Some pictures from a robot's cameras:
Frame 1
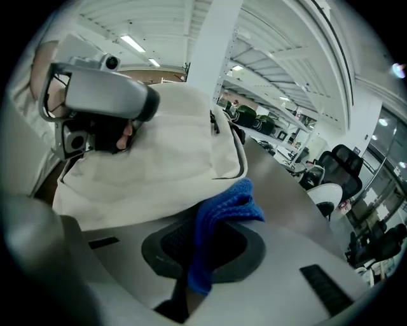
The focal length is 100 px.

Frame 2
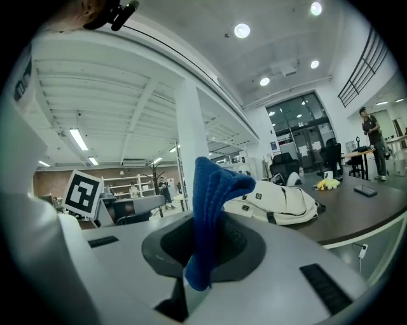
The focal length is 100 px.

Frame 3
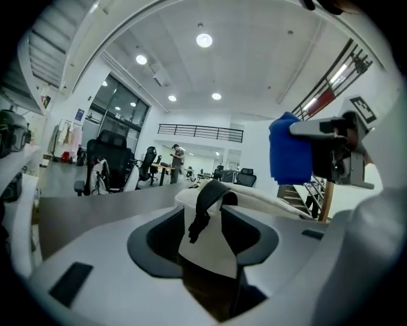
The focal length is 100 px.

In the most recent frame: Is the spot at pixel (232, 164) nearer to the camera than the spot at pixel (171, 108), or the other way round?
spot at pixel (232, 164)

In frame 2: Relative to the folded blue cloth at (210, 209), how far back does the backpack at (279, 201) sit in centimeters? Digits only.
28.9

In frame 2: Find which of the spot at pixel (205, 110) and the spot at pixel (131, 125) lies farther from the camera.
spot at pixel (205, 110)

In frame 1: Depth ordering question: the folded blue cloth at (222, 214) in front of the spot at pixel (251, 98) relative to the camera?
yes

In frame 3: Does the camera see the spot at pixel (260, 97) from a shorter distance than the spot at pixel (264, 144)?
no

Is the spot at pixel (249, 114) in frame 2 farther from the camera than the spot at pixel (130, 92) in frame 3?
yes

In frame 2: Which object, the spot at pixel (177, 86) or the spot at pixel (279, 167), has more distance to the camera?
spot at pixel (279, 167)

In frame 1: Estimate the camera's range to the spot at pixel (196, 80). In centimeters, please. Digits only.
54.3

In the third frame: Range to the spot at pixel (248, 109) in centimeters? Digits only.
566.1

